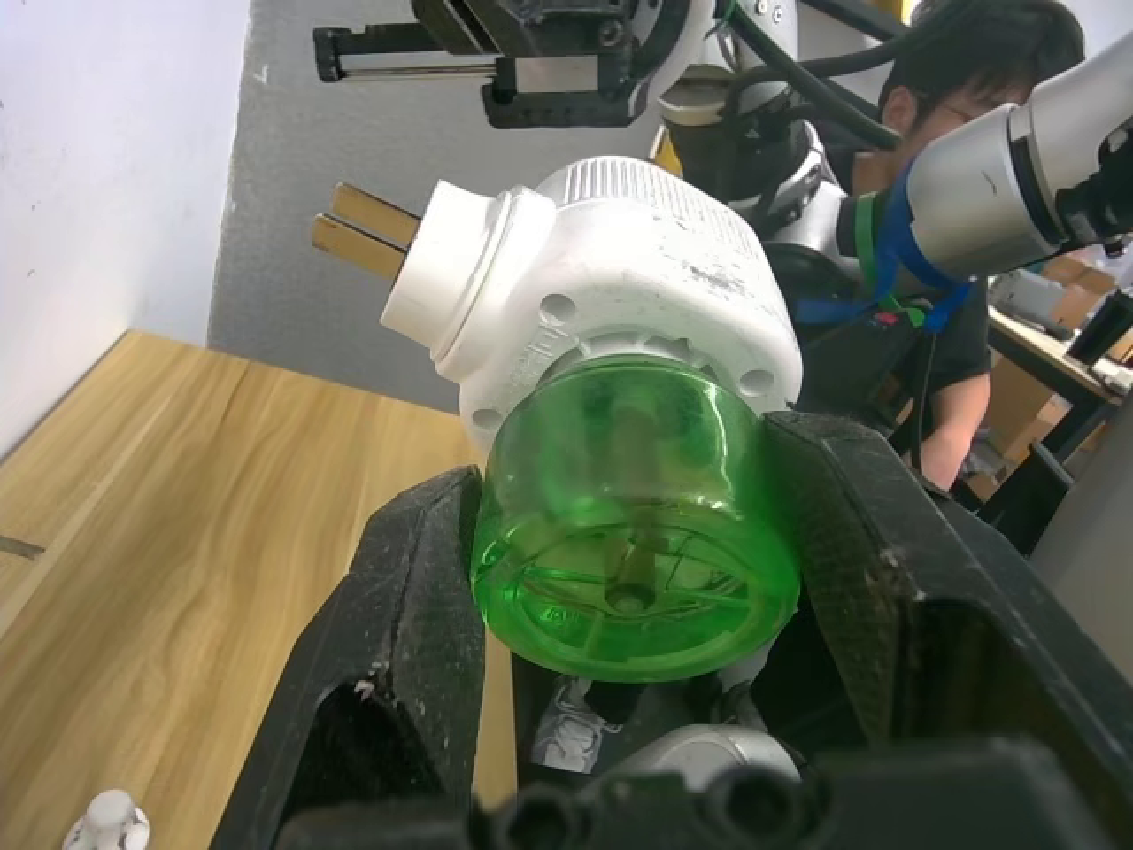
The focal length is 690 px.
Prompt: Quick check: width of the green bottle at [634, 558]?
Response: Around 40 millimetres across.

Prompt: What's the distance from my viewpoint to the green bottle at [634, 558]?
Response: Looks like 91 millimetres.

